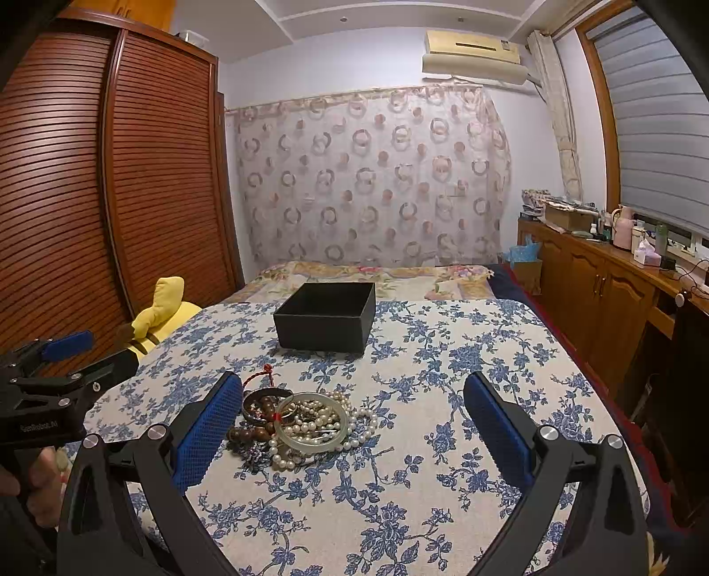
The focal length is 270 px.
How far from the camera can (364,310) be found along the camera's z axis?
0.380 meters

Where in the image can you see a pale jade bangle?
[312,420]

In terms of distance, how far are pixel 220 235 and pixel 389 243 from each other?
53.57 inches

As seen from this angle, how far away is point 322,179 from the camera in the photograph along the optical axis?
6.832 feet

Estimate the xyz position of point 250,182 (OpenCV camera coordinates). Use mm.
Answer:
(-910, -1037, 2147)

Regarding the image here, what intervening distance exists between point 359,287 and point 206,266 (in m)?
1.082

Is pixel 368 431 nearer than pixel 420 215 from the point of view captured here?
Yes

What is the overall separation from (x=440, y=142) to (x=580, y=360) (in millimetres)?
1840

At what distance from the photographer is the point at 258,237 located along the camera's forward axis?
2346 millimetres

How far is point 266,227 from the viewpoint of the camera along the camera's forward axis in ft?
7.548

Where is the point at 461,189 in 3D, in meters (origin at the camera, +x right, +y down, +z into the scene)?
(0.869, -0.877, 1.936)

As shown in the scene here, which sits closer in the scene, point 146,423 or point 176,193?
point 146,423

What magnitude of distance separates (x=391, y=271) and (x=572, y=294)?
1.135 m

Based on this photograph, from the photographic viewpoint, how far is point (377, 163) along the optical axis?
6.484 feet

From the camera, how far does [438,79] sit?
160.9 centimetres

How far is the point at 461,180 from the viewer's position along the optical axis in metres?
1.910

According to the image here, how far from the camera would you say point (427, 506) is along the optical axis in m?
0.162

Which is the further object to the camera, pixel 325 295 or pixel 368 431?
pixel 325 295
